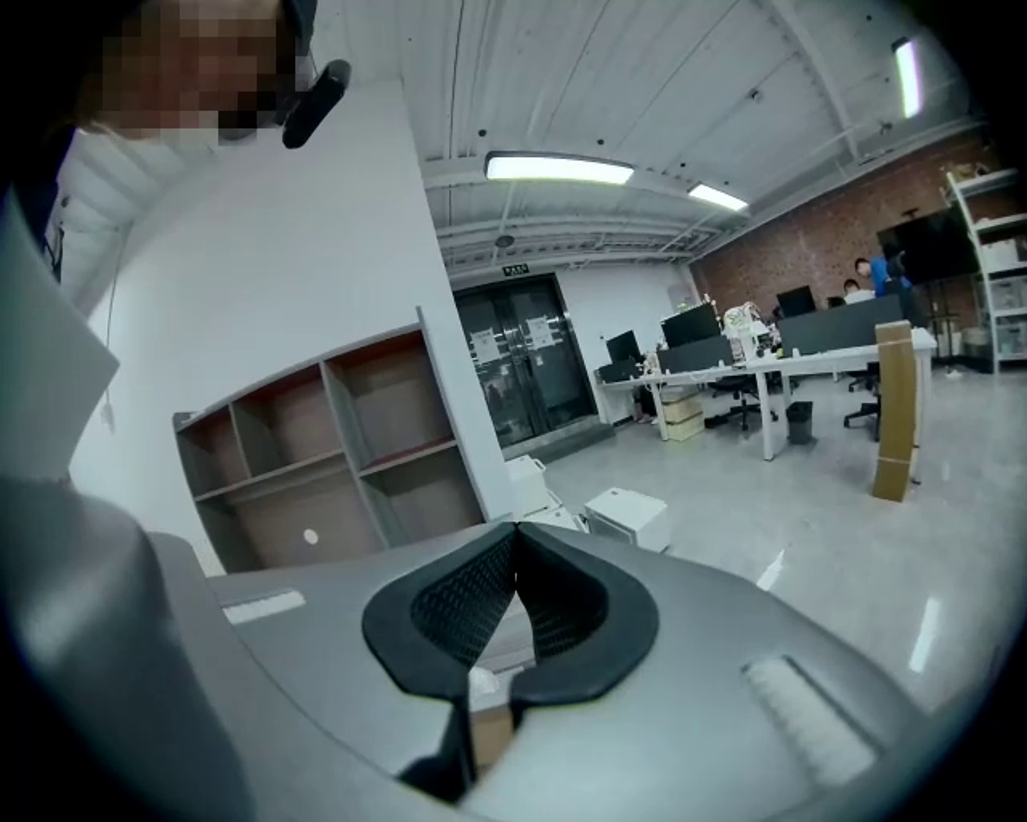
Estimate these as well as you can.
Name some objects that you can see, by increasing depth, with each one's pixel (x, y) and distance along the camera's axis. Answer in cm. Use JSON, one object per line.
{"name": "white box", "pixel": [636, 519], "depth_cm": 107.0}
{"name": "white box", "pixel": [560, 516], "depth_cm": 135.9}
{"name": "white box", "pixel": [531, 493], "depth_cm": 150.2}
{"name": "black computer monitor", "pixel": [700, 323], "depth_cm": 176.1}
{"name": "black office chair", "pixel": [742, 387], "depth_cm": 200.5}
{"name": "black computer monitor", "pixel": [623, 347], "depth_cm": 294.6}
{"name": "black glass door", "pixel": [527, 360], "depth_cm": 363.6}

